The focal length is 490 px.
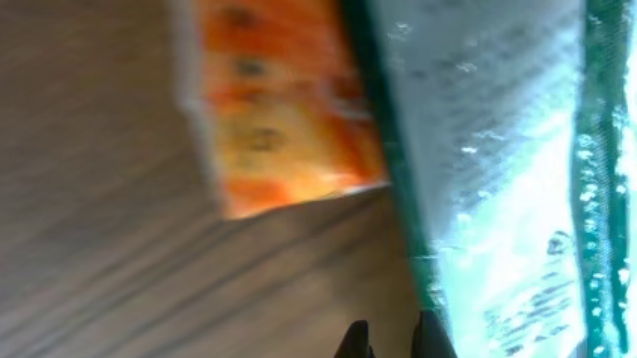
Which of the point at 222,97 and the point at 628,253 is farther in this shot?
the point at 628,253

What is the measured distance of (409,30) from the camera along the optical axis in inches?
3.41

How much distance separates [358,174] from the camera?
10.7 cm

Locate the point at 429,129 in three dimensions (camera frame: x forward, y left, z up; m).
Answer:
(0.098, -0.023, 0.010)

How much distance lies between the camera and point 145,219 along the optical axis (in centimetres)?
12.3

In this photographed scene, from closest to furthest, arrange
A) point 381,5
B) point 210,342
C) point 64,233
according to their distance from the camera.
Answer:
point 381,5 → point 64,233 → point 210,342

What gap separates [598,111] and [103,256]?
0.421 ft

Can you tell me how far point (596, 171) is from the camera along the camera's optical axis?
0.130 m

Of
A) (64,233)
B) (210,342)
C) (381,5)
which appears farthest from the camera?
(210,342)

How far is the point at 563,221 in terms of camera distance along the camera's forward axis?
0.442 ft

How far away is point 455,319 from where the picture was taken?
5.20 inches

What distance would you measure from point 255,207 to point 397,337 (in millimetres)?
83

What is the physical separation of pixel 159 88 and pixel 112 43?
0.042 feet

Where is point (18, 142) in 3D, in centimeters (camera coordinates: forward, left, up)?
(11.0, 6.2, 0.8)

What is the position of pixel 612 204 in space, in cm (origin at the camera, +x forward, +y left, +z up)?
(13.8, -8.9, -0.8)

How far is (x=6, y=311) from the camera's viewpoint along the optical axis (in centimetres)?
12.1

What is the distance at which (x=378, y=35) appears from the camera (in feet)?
0.282

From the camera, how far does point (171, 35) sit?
110 millimetres

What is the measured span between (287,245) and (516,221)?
0.204ft

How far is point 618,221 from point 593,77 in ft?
0.177

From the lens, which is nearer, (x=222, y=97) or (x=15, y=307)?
(x=222, y=97)
